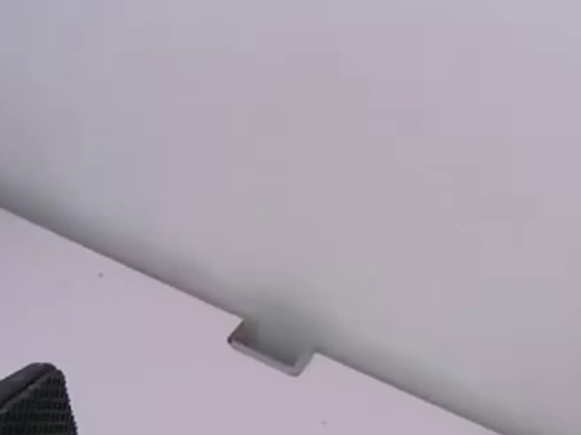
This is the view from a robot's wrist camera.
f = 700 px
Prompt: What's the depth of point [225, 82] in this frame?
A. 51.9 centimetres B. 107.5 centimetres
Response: A. 51.9 centimetres

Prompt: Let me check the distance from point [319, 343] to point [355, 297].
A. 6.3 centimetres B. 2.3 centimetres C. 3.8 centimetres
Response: A. 6.3 centimetres

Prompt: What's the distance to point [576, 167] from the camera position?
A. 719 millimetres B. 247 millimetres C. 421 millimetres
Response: C. 421 millimetres

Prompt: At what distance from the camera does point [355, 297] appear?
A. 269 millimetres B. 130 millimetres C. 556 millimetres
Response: C. 556 millimetres

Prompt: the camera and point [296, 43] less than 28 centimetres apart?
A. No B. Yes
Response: A. No

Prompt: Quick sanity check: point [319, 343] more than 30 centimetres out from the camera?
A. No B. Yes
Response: B. Yes

